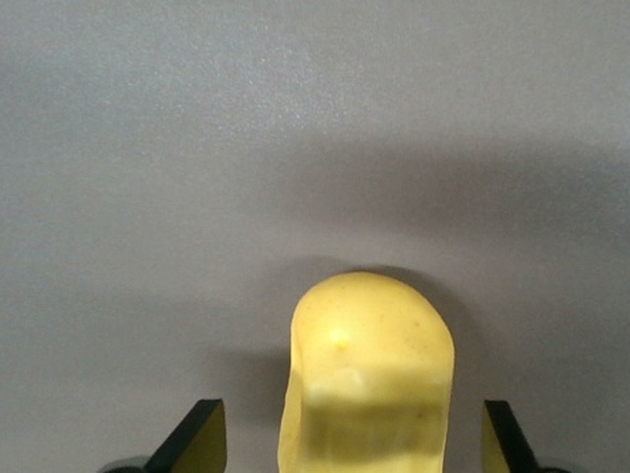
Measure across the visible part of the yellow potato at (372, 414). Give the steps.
Real size ≈ 4.6 cm
Edge pixels: (285, 406), (446, 422)
Size in the image = √((446 − 285)² + (422 − 406)²) = 162 px
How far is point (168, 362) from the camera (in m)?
0.18
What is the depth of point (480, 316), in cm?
17.4
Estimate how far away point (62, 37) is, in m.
0.16
